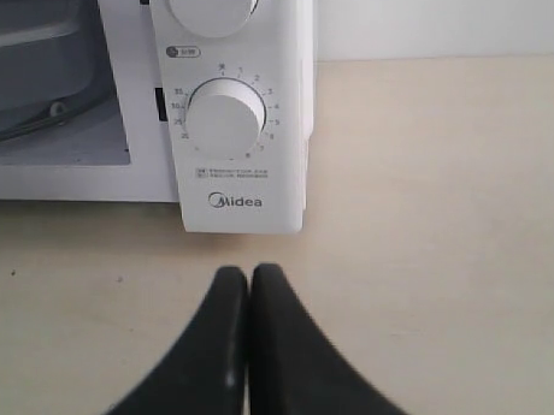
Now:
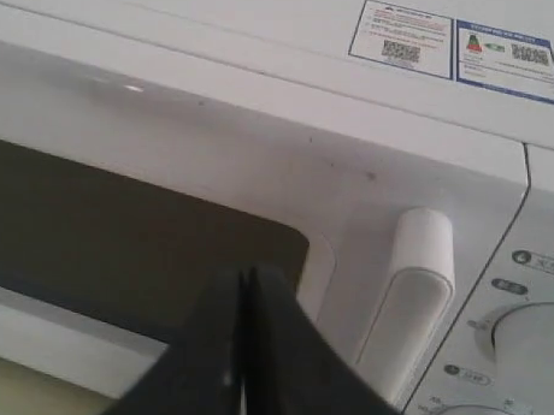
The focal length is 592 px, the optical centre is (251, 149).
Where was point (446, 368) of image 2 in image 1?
[168, 52]
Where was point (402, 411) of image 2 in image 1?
[166, 117]
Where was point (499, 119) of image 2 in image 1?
out of view
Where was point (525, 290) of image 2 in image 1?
out of view
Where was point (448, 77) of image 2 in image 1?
out of view
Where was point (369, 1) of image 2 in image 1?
out of view
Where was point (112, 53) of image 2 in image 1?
out of view
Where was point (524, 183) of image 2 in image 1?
out of view
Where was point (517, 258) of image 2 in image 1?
out of view
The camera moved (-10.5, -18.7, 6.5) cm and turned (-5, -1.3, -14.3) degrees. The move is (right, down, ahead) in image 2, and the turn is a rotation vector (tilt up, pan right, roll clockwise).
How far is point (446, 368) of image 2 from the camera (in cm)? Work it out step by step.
In image 1: (168, 52)
Lens distortion: small
Corrected for the turn = (168, 52) rotated by (5, 1.3, 14.3) degrees = (213, -17)
Shift in y = -17 − 368 = -385 px
Pixels from centre = -17 − 149 = -166 px
Depth = (focal length × move down − pixels from centre × move ahead) / shift = (592 × (-18.7) − (-166) × 6.5) / (-385) = (-11070.4 − (-1079)) / (-385) = -9991.4 / (-385) = 26.0 cm
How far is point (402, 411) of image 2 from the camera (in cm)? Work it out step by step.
In image 1: (166, 117)
Lens distortion: small
Corrected for the turn = (166, 117) rotated by (5, 1.3, 14.3) degrees = (196, 47)
Shift in y = 47 − 411 = -364 px
Pixels from centre = 47 − 149 = -102 px
Depth = (focal length × move down − pixels from centre × move ahead) / shift = (592 × (-18.7) − (-102) × 6.5) / (-364) = (-11070.4 − (-663)) / (-364) = -10407.4 / (-364) = 28.6 cm
